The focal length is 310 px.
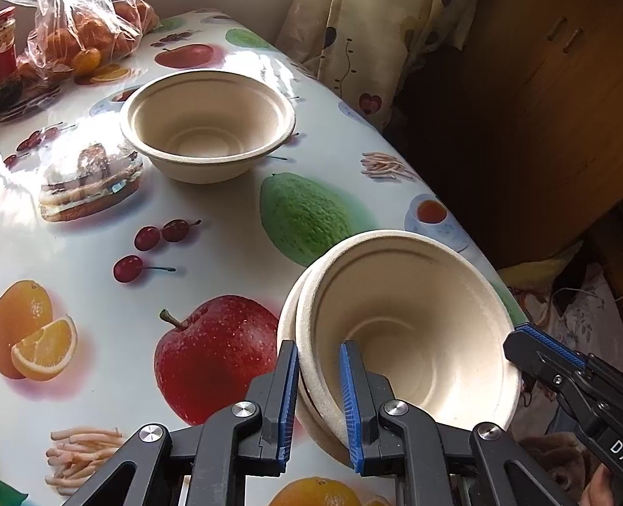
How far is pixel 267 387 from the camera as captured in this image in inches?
3.48

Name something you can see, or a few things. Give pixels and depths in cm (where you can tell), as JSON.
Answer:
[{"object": "wooden cabinet", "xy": [566, 89]}, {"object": "curtain", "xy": [368, 13], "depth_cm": 39.6}, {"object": "table", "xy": [121, 216], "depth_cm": 18.6}]

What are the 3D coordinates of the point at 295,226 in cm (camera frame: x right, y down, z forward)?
(-1.2, -1.9, 22.7)

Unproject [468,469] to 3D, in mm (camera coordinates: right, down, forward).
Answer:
(41, 56, 57)

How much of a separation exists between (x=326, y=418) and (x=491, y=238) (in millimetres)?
929

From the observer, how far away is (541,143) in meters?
0.619

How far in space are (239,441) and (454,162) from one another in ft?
3.185

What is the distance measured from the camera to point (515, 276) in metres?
0.759

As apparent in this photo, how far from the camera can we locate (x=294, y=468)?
0.138 metres

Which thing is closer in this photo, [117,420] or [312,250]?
[117,420]

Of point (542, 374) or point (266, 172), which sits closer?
point (542, 374)

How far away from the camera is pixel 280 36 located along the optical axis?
617mm

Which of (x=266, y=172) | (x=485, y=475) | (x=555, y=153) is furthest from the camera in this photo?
(x=555, y=153)

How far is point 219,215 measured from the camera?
21.2 centimetres

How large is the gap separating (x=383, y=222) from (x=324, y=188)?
0.190 feet

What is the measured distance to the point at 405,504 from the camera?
0.149 feet

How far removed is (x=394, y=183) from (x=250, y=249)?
0.158 m

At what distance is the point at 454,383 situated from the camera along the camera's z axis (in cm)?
15.8
